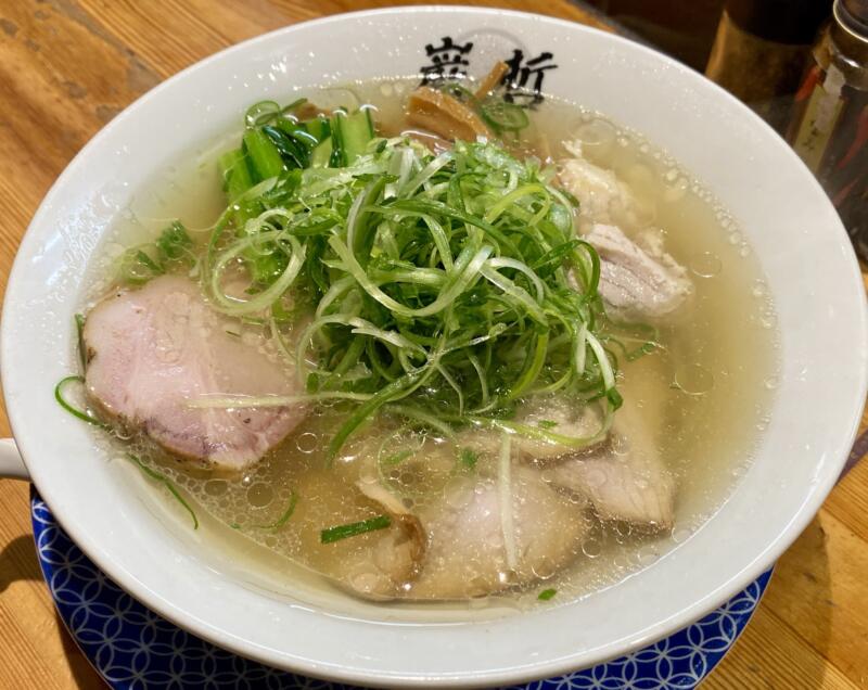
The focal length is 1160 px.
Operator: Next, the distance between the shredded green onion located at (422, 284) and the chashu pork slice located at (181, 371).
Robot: 6.3 centimeters
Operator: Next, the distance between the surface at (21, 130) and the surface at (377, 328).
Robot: 16.6 centimeters
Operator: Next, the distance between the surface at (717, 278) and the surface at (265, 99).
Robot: 13.3 centimeters
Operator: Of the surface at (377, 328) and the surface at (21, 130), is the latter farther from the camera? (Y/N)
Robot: Y
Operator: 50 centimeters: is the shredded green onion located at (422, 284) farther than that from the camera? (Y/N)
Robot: N
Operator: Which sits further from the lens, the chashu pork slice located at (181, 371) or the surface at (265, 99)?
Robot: the surface at (265, 99)
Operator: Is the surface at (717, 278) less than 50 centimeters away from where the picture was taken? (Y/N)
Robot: Y
